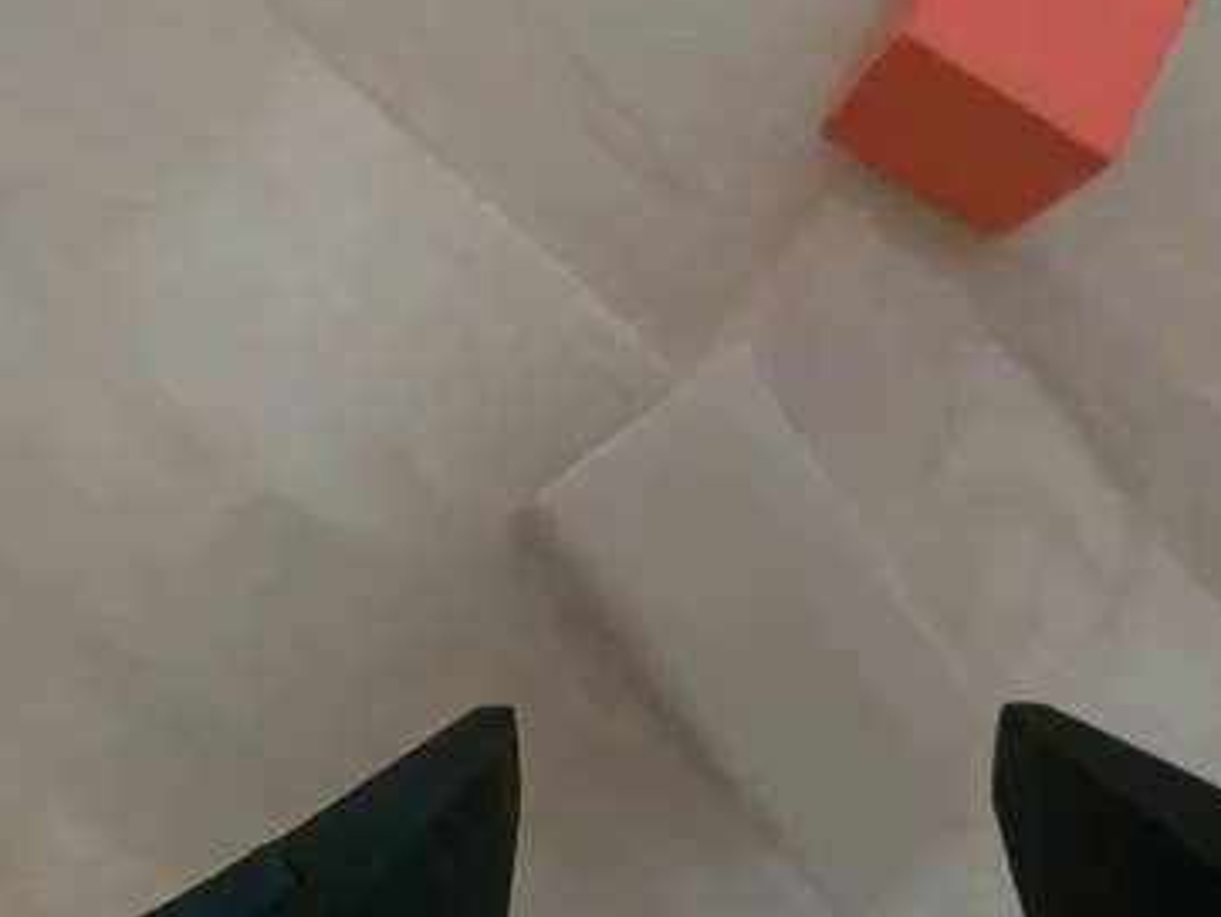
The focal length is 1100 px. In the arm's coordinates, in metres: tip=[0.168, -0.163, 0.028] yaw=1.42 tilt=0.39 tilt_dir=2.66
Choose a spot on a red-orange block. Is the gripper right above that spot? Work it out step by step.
Red-orange block: at (1019, 55)
Where the gripper would land: (697, 708)
Error right in the image ≈ 0.034 m
Error up in the image ≈ 0.077 m
Image right, in the arm's axes = (cos(yaw), sin(yaw)) = (cos(1.42), sin(1.42)) = (0.150, 0.989)
Image up, in the arm's axes = (-sin(yaw), cos(yaw)) = (-0.989, 0.150)
Move = error right * image right + error up * image up = 0.034 * (0.150, 0.989) + 0.077 * (-0.989, 0.150) = (-0.071, 0.045) m
Target = tip + move = (0.168, -0.163) + (-0.071, 0.045) = (0.097, -0.118) m
Distance to move = sqrt((-0.071)^2 + 0.045^2) = 0.084 m
Lined up (within 0.02 m)? 0.084 >= 0.02, so no
